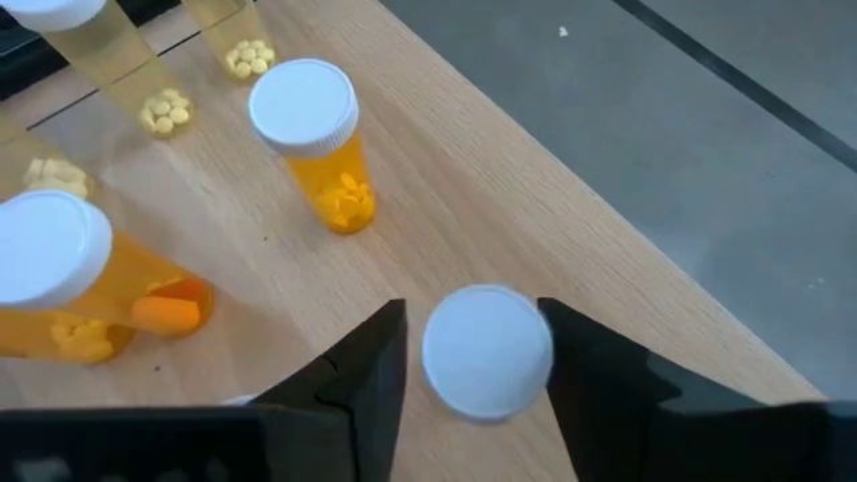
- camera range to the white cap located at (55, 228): 95 mm.
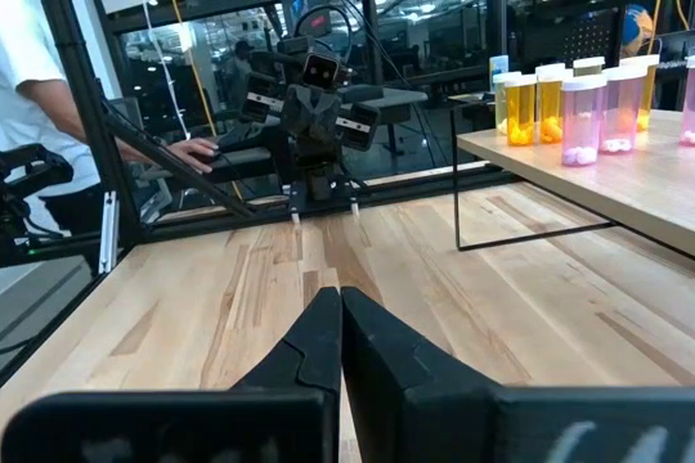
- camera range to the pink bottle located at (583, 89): 299 mm.
